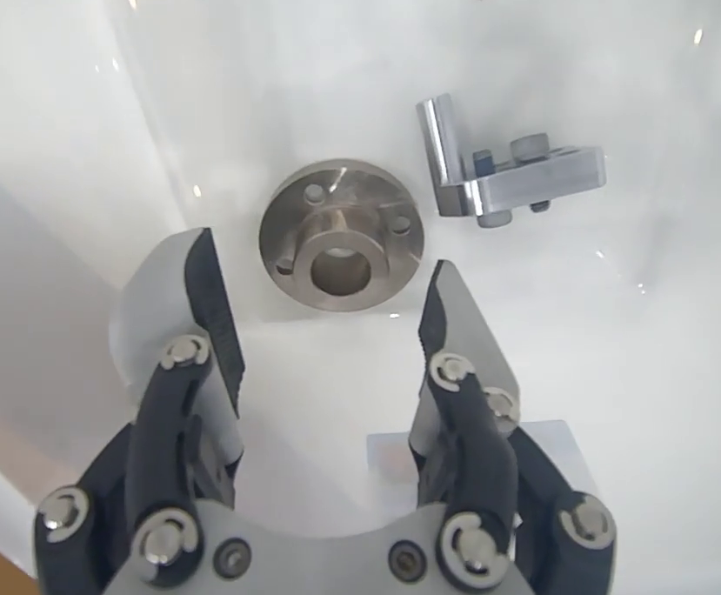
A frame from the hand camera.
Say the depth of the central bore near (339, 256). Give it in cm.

13.5 cm

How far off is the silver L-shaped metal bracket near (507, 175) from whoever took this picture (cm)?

11.6 cm

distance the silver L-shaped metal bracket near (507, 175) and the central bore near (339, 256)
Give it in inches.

2.1 in

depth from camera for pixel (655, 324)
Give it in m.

0.177 m

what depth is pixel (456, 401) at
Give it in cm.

8.9 cm

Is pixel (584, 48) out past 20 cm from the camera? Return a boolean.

False

